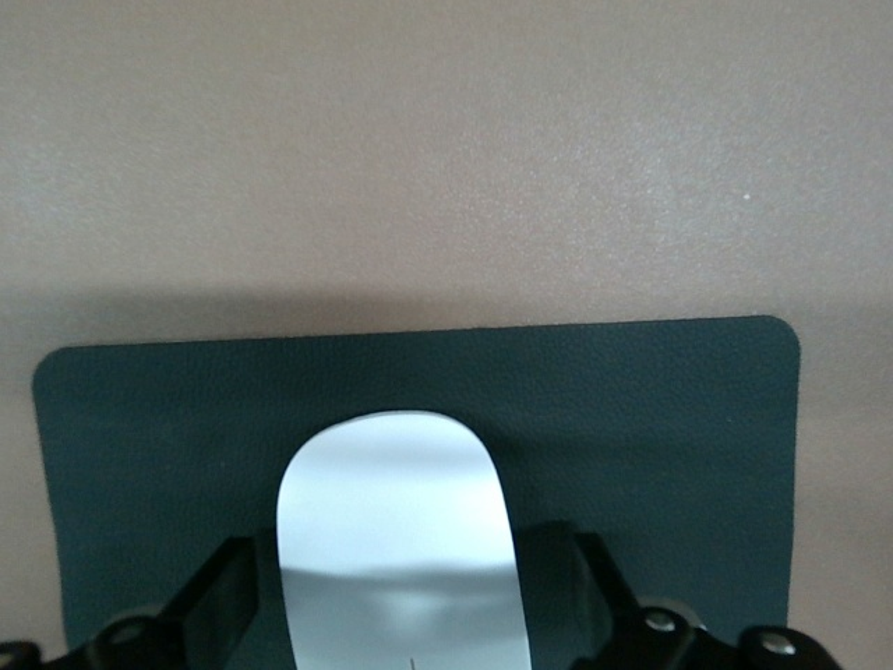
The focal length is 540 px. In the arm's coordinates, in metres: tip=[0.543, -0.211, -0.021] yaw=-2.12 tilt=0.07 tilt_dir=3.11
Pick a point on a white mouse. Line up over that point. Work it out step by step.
White mouse: pixel (395, 531)
Where the gripper would land: (416, 545)
Gap right in the image ≈ -0.004 m
Gap up in the image ≈ 0.016 m
Image right, in the arm's axes = (cos(yaw), sin(yaw)) = (cos(-2.12), sin(-2.12)) = (-0.522, -0.853)
Image up, in the arm's axes = (-sin(yaw), cos(yaw)) = (0.853, -0.522)
Move = gap right * image right + gap up * image up = -0.004 * (-0.522, -0.853) + 0.016 * (0.853, -0.522) = (0.016, -0.005) m
Target = tip + move = (0.543, -0.211) + (0.016, -0.005) = (0.559, -0.216) m
Distance to move = sqrt(0.016^2 + (-0.005)^2) = 0.017 m
Lined up already (within 0.02 m)? 0.017 < 0.02, so yes
